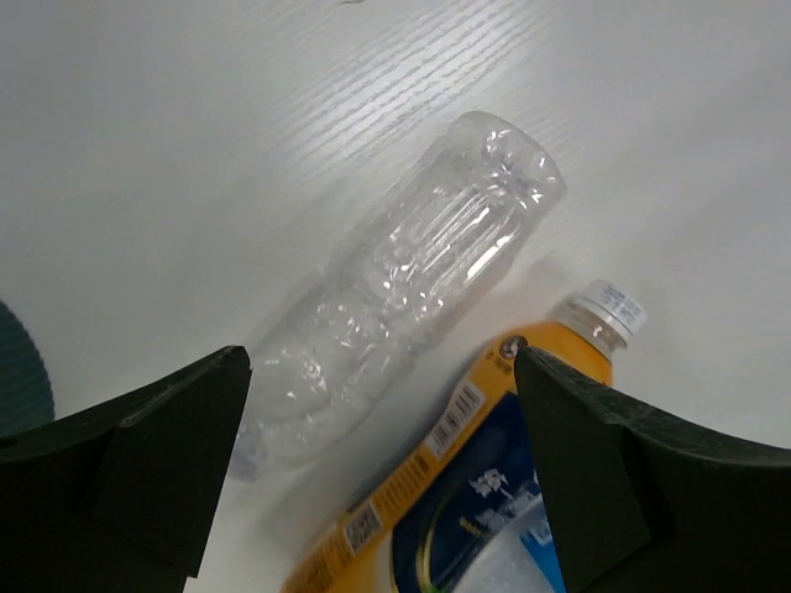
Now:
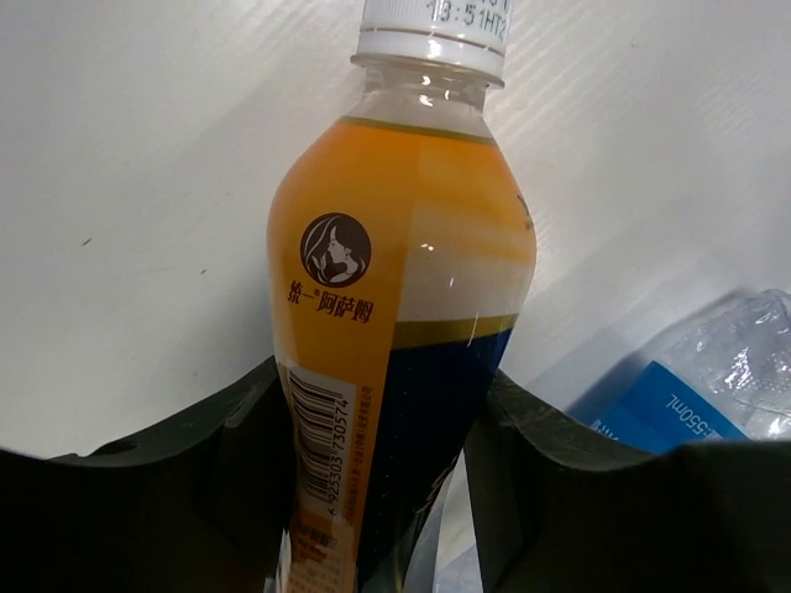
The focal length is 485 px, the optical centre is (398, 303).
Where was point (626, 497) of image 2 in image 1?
on the gripper
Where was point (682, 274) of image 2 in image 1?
hidden
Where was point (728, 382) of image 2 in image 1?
hidden
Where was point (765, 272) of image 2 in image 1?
hidden
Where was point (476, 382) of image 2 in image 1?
on the gripper
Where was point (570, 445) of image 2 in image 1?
on the gripper
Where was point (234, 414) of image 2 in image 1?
on the gripper
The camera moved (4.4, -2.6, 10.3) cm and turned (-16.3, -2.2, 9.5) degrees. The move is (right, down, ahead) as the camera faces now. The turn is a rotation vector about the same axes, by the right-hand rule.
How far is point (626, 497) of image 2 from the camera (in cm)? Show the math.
Match in image 1: it moves with the camera, so can't triangulate
Depth ≈ 3.2 cm
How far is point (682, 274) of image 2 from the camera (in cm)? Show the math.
Match in image 1: hidden, so can't triangulate
Depth ≈ 16.3 cm
